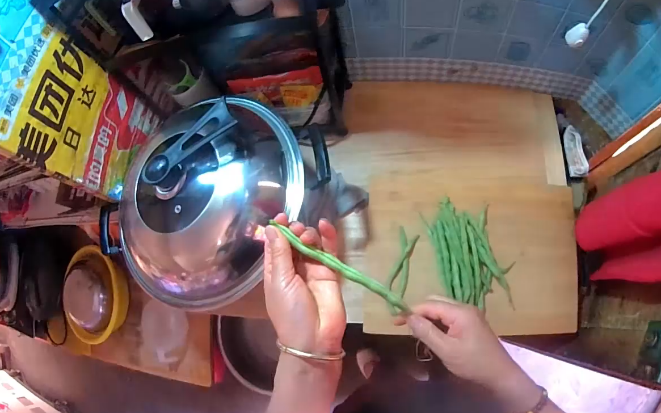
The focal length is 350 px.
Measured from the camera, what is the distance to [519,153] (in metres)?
0.69

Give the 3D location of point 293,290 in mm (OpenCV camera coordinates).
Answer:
(-32, 69, 288)

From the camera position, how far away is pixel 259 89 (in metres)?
0.64

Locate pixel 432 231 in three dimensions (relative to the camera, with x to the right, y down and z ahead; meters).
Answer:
(0.192, 0.047, 0.641)

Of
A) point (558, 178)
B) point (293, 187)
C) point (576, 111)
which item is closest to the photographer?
point (293, 187)

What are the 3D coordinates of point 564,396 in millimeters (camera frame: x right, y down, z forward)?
(983, 808, 1084)

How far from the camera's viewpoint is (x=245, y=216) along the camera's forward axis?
1.702ft

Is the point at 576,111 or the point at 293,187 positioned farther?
the point at 576,111

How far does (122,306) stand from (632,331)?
1329mm

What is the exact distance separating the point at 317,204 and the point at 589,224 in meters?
0.54

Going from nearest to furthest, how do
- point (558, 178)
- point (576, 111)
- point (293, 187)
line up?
point (293, 187)
point (558, 178)
point (576, 111)

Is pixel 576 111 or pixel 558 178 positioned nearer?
pixel 558 178

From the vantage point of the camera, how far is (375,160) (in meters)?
0.74

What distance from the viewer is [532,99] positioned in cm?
73.5

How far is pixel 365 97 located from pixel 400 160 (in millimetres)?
184

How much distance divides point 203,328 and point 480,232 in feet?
2.55

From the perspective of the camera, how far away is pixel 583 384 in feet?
3.43

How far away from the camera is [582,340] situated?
0.54 m

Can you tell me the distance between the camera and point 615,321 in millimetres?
463

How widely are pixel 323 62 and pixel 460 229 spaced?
0.38m

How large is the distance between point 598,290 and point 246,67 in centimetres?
85.1

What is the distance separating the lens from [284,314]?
286mm
